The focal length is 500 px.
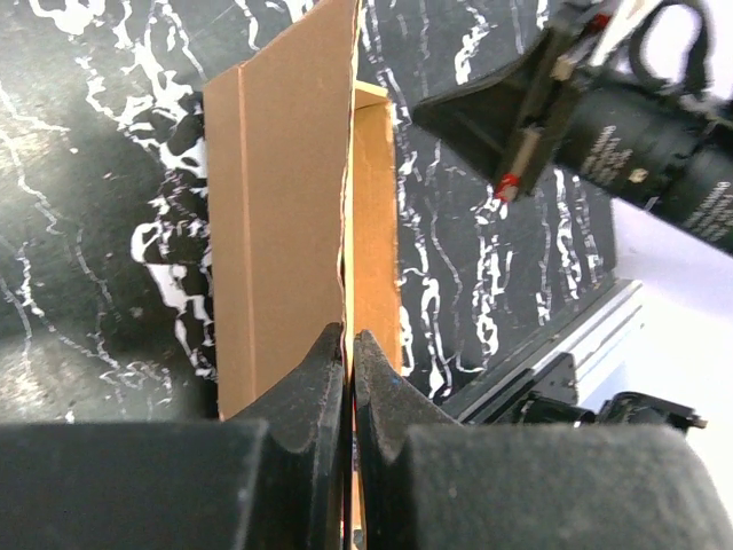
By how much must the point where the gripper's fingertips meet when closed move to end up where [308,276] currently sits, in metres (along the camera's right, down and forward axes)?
(-0.014, -0.019, 0.021)

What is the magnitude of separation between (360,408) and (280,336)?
4.11 inches

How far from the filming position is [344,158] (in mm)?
150

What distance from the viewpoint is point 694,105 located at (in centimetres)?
23.7

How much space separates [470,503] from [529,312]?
0.50 m

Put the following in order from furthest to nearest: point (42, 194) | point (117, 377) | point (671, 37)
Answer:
point (671, 37) → point (117, 377) → point (42, 194)

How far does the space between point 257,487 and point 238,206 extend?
19.1 cm

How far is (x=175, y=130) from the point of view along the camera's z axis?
0.26 meters

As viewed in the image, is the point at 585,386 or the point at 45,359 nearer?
the point at 45,359

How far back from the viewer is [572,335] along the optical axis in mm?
566

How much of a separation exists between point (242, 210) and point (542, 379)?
41.0 cm

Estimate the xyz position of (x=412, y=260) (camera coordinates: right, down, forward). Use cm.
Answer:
(3.6, -1.1, 38.6)

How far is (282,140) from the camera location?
18.3 centimetres

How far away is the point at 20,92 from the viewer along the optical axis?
8.45 inches

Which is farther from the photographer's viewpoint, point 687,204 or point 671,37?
point 671,37

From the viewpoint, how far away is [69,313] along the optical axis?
23.4cm

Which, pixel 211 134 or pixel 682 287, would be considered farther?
pixel 682 287

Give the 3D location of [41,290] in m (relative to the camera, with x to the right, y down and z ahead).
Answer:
(-0.151, 0.007, 0.225)

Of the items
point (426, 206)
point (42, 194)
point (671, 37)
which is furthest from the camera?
point (671, 37)

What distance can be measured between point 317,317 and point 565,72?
163 mm

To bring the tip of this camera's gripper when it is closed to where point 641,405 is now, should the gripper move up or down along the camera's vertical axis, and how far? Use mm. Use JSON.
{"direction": "down", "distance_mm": 90}

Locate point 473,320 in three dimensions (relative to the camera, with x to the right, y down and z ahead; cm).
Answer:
(9.5, 4.0, 44.3)

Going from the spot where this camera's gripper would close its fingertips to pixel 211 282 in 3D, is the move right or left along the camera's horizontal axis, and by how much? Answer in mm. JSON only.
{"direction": "left", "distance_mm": 81}

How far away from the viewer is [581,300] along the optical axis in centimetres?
57.7

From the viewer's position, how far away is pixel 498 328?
46.9cm

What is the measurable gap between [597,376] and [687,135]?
44.2 centimetres

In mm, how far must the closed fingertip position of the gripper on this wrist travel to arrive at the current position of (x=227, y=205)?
108
